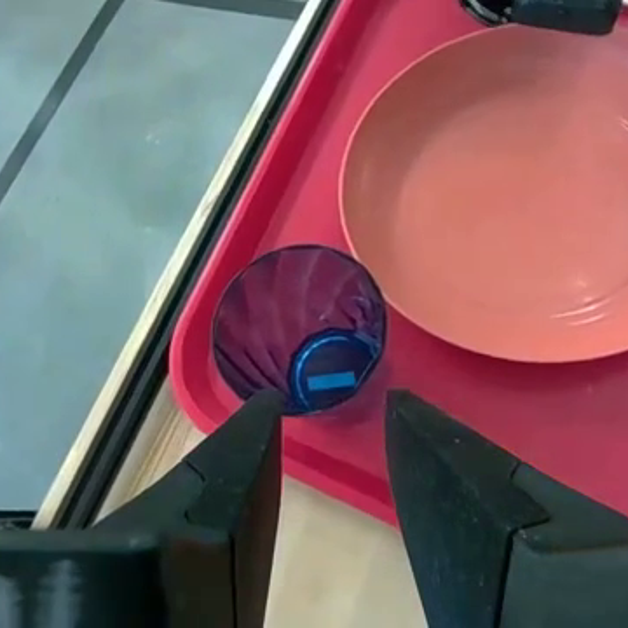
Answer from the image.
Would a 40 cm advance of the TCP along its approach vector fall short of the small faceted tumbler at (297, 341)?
No.
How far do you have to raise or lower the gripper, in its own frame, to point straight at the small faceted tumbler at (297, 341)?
Down by 8.9 cm.
